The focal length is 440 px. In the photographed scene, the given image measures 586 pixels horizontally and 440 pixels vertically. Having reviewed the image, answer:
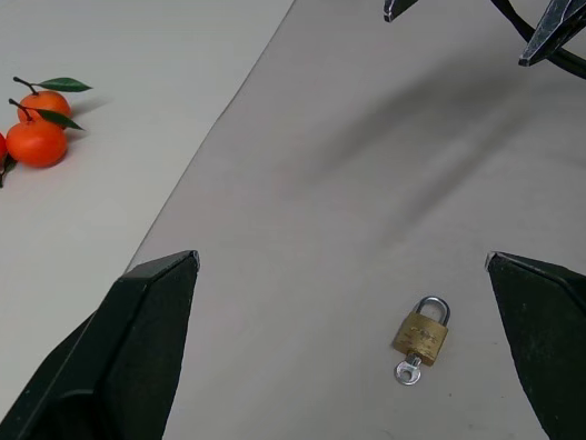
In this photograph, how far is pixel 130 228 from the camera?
318 millimetres

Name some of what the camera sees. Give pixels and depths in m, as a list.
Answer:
- brass padlock (423, 336): 0.233 m
- key (408, 371): 0.229 m
- table (316, 170): 0.342 m

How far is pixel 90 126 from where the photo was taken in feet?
1.344

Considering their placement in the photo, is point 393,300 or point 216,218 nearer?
point 393,300

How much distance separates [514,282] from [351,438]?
0.151m

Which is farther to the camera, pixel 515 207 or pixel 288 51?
pixel 288 51

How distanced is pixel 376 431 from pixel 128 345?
0.181 metres

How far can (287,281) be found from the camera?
0.898 ft

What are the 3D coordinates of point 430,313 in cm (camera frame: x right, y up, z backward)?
(8.1, -5.5, -25.2)

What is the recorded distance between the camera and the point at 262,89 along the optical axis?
428 mm

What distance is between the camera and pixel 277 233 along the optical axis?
30.2 centimetres

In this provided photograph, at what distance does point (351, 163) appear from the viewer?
0.344 m

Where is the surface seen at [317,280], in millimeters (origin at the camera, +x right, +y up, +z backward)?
(15, -38, -273)

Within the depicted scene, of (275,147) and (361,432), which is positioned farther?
(275,147)

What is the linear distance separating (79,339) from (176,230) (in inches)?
9.97

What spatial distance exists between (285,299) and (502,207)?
0.170 metres

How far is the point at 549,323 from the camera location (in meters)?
0.077

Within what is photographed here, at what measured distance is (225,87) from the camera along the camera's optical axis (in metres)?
0.438
